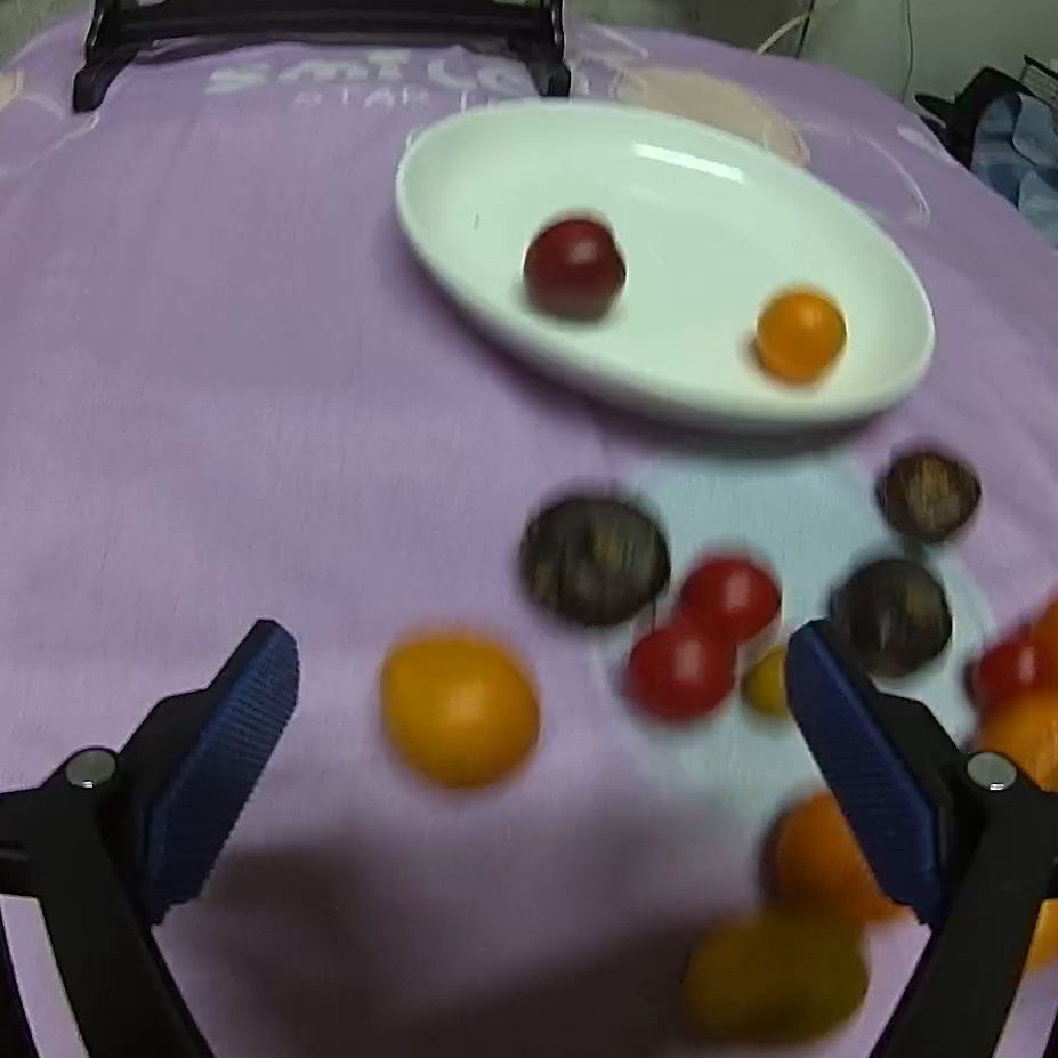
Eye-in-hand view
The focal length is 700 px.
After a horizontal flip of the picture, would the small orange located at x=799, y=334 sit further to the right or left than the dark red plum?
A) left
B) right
A
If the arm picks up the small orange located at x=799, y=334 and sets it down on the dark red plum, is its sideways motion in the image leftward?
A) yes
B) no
A
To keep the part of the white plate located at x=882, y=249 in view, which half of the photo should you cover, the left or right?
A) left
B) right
A
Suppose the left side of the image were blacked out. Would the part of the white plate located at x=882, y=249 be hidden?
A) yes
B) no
B
